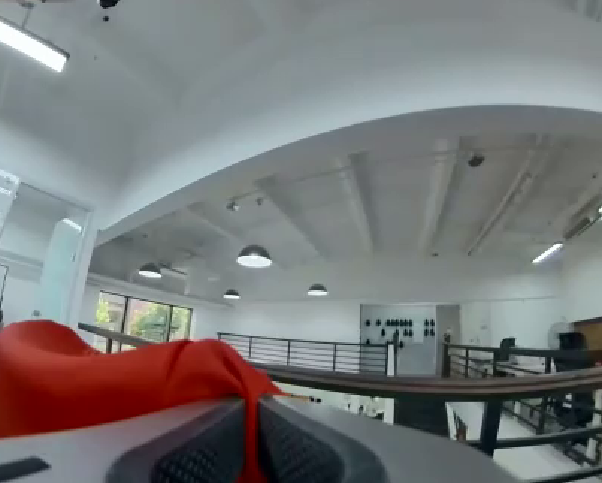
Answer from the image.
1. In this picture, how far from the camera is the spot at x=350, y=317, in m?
6.64 metres
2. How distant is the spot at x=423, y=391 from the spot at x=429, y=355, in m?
7.65 metres
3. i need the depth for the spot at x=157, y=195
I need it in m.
1.84 metres
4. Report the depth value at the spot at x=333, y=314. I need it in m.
6.74 metres
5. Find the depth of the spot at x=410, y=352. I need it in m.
6.77 metres
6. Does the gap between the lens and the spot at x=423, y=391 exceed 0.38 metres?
yes
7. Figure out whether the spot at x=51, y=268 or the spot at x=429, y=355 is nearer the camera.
the spot at x=51, y=268
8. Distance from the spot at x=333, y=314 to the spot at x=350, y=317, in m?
0.51 metres
